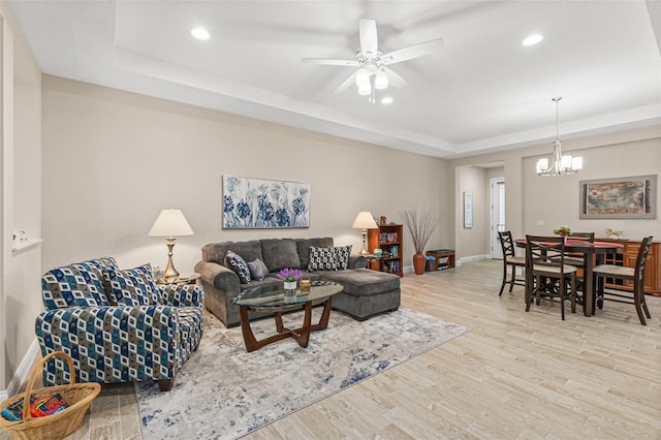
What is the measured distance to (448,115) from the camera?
5.21 metres

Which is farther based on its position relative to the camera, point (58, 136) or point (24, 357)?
point (58, 136)

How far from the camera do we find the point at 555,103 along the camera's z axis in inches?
184

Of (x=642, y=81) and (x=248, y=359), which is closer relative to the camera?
(x=248, y=359)

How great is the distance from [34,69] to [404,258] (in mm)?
6395

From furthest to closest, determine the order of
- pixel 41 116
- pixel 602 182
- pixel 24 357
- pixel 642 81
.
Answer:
pixel 602 182 → pixel 642 81 → pixel 41 116 → pixel 24 357

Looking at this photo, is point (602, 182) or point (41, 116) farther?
point (602, 182)

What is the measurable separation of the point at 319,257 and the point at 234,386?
2547 mm

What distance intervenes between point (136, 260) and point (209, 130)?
193 cm

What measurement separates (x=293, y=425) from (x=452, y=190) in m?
7.17

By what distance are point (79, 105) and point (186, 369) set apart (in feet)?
10.1

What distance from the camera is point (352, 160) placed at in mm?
6023

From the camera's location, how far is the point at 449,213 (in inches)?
315

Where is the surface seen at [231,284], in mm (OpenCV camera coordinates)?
(-1094, 716, 3482)

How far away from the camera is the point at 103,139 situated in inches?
141

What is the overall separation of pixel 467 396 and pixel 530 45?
10.6 ft

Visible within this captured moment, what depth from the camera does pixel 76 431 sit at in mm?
1849

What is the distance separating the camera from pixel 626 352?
287 centimetres

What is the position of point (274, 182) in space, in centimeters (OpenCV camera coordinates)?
(-88, -59, 492)

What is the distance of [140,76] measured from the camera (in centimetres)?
336

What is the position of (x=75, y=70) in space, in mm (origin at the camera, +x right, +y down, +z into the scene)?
(-2610, -1530, 3221)

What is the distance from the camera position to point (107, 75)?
10.9 feet

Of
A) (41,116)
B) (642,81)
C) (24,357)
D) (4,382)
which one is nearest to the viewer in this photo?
(4,382)
